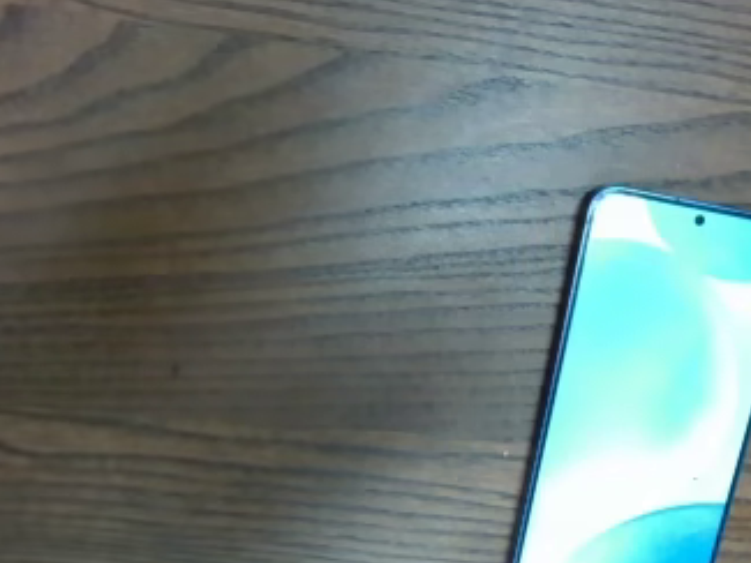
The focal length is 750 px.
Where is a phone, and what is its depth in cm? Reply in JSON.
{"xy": [682, 264], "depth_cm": 24.7}
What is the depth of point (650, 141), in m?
0.24
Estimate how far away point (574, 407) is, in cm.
25.5
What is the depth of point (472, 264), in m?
0.25
